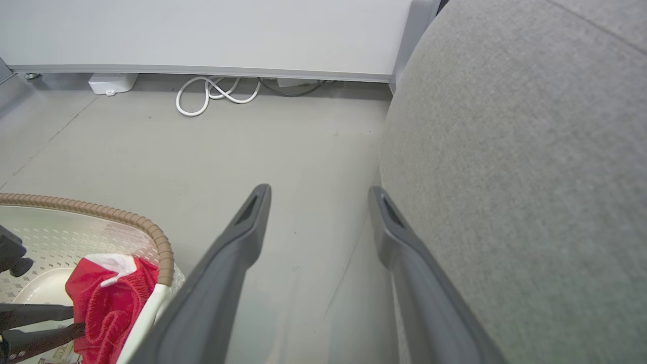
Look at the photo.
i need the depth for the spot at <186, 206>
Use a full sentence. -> The spot at <186, 206> has a depth from the camera of 41.5 cm.
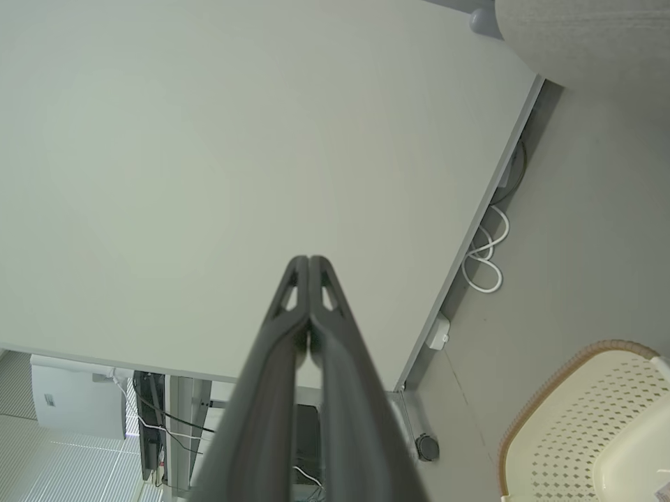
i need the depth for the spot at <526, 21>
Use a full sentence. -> The spot at <526, 21> has a depth from the camera of 31.2 cm.
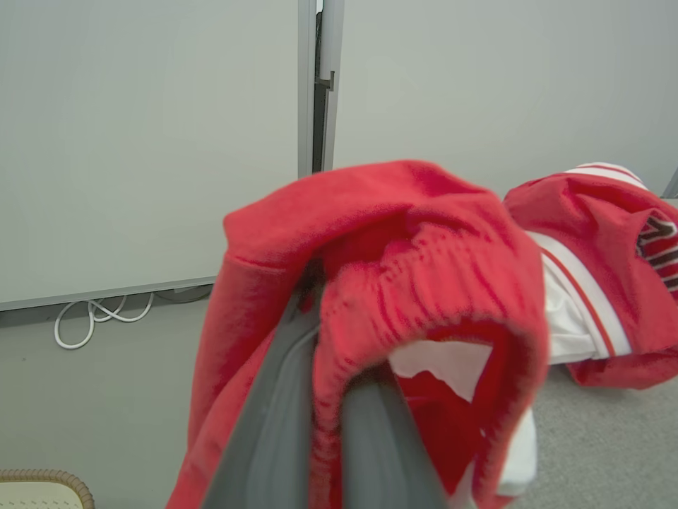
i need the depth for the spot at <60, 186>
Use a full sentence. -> The spot at <60, 186> has a depth from the camera of 58.0 cm.
